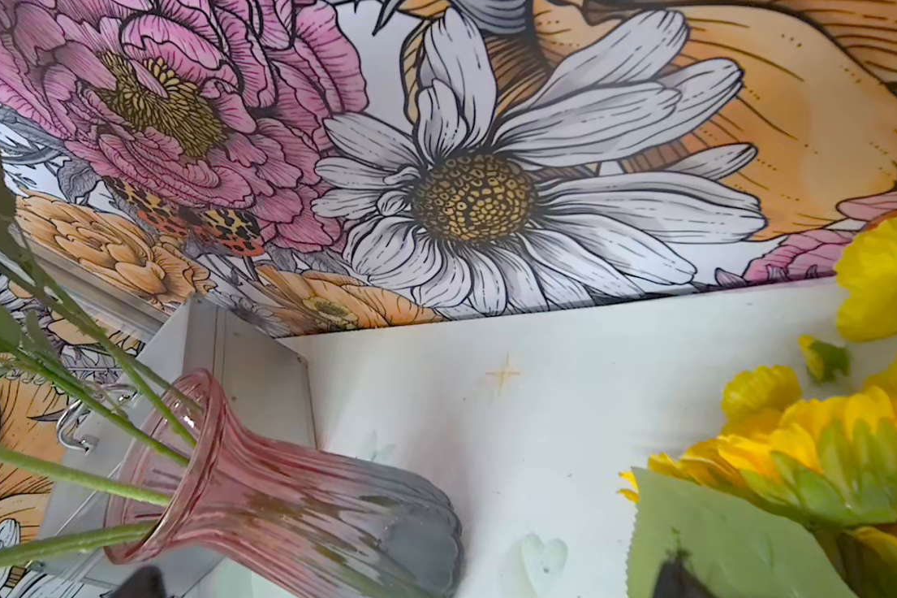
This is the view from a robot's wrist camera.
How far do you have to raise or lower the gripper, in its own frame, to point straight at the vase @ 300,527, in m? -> Down 0.176 metres
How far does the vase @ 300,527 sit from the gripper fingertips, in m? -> Approximately 0.245 metres
